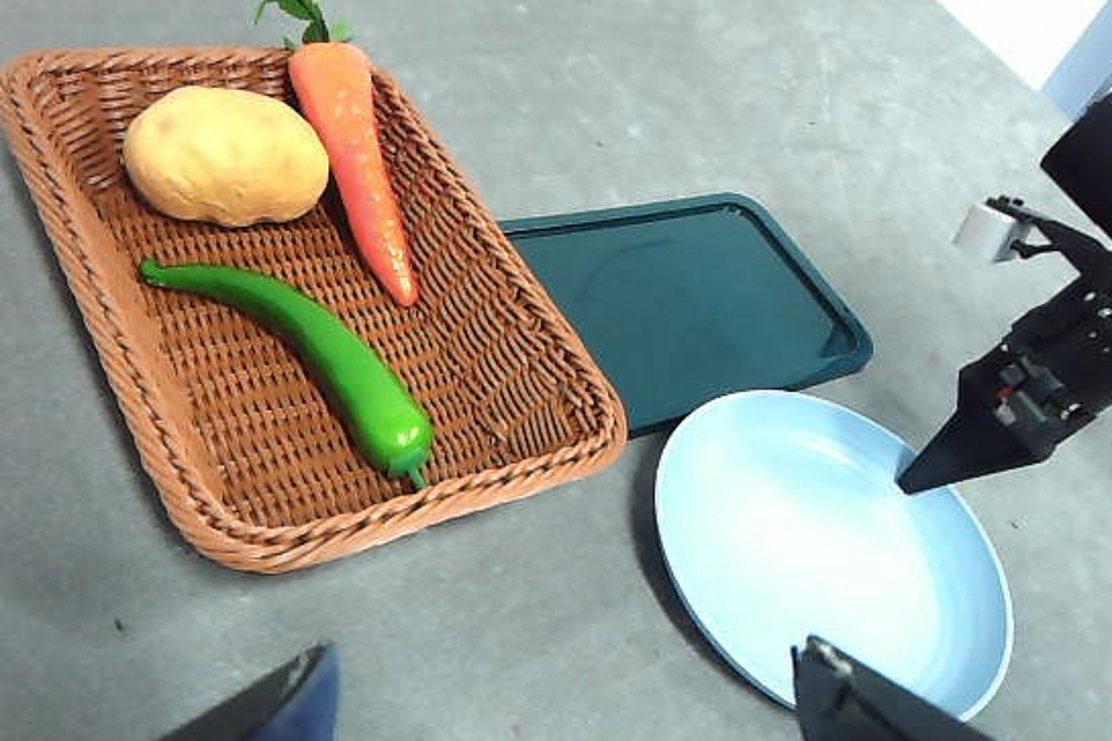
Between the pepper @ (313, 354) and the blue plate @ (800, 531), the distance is 26.1 centimetres.
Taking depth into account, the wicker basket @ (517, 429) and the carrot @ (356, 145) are 16.5 centimetres apart.
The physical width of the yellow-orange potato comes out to 6.2 centimetres.
